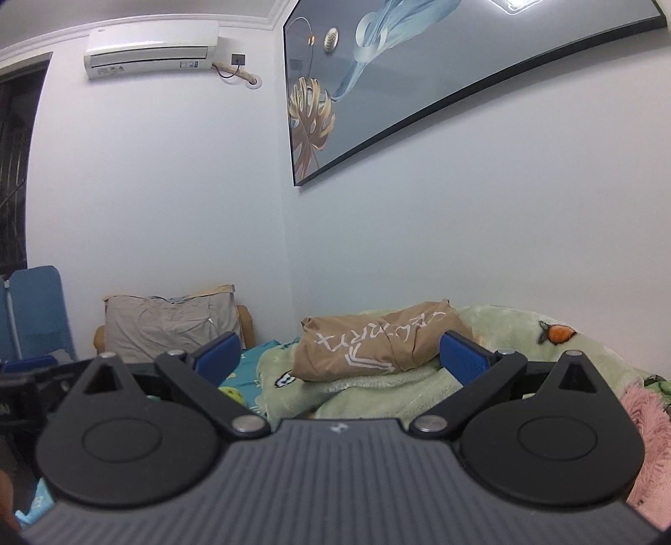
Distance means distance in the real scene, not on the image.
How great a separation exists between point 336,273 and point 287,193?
0.62 meters

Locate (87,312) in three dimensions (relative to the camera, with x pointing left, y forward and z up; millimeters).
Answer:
(1304, 1188, -271)

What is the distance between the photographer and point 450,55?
1.752ft

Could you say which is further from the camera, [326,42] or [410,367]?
[326,42]

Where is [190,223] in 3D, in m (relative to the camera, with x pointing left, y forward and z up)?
(0.776, 1.471, 0.189)

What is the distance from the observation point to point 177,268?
1431 millimetres

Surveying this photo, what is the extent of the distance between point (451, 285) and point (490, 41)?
1.774ft

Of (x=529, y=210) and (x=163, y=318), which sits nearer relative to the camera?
(x=529, y=210)

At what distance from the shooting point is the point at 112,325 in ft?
3.64

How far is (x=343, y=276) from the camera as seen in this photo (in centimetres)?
114.9

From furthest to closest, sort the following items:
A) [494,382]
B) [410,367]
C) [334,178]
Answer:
[334,178], [410,367], [494,382]

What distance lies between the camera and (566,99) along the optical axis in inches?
14.35

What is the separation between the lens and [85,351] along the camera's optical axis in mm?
1164

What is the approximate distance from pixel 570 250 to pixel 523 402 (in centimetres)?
50.1

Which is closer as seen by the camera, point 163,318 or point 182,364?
point 182,364

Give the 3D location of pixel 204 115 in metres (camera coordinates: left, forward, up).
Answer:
(0.762, 1.492, 0.813)

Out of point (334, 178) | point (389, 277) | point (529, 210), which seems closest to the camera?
point (529, 210)

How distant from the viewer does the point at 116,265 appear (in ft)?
4.19

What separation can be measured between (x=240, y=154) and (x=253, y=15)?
1042 millimetres

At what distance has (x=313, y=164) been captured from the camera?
47.88 inches

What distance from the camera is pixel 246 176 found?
161.1 cm

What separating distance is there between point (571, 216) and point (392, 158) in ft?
1.67

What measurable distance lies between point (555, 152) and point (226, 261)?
1506mm
